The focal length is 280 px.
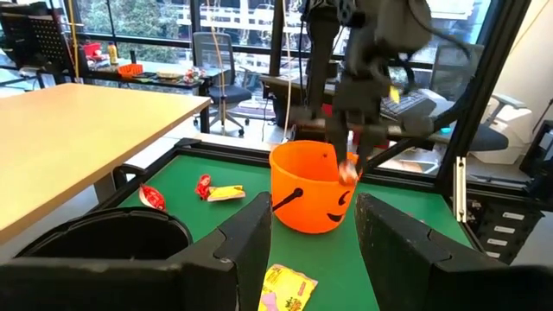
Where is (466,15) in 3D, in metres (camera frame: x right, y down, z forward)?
(1.976, -1.504, 2.917)

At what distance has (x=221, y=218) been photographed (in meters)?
0.56

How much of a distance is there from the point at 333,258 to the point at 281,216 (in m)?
0.12

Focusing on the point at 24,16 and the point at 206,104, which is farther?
the point at 24,16

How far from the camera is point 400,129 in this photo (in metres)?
0.35

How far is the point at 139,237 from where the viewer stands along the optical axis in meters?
0.38

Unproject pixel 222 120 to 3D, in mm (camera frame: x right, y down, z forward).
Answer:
(-601, -403, 2977)

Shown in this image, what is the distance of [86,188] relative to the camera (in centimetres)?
66.8

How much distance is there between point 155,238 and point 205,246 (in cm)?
35.8

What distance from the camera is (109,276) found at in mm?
36

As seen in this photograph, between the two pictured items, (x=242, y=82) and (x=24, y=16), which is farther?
(x=242, y=82)

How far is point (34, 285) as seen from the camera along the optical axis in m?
0.04

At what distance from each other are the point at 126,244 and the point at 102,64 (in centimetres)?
232.4

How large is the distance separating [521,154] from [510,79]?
0.71 metres

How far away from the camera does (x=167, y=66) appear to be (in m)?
2.22

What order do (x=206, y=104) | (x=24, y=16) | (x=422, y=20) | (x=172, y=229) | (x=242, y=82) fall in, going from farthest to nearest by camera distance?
(x=242, y=82) > (x=24, y=16) > (x=206, y=104) > (x=172, y=229) > (x=422, y=20)

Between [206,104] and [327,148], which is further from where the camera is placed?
[206,104]

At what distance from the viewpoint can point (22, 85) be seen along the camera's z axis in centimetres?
326.1

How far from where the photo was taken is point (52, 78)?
2141mm

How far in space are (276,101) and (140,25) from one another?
9.725 feet

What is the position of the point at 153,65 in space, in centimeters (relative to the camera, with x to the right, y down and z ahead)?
(-101.9, -75.6, 225.4)

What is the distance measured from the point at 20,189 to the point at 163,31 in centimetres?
331.2

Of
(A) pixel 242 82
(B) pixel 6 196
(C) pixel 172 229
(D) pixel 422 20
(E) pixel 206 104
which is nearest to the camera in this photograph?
(D) pixel 422 20
